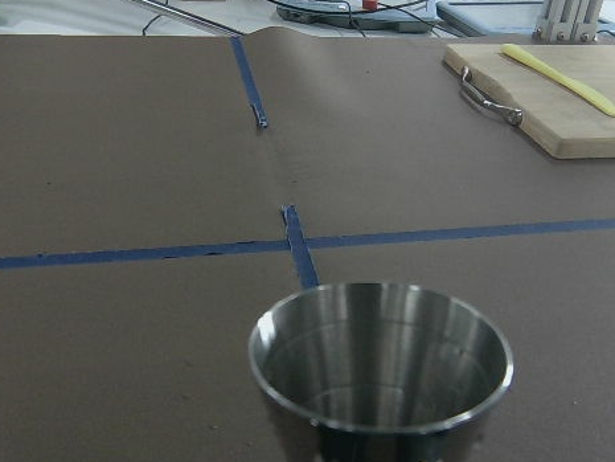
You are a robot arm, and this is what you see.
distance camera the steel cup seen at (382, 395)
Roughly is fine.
About 19 centimetres.
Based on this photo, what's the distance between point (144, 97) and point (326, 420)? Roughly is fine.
About 42 centimetres.
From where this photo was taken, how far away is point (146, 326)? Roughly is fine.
About 29 centimetres.
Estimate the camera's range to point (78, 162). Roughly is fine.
About 41 centimetres.
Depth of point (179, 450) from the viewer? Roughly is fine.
About 23 centimetres.
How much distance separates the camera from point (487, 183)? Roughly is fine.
About 42 centimetres.
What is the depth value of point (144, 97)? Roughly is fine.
About 51 centimetres.
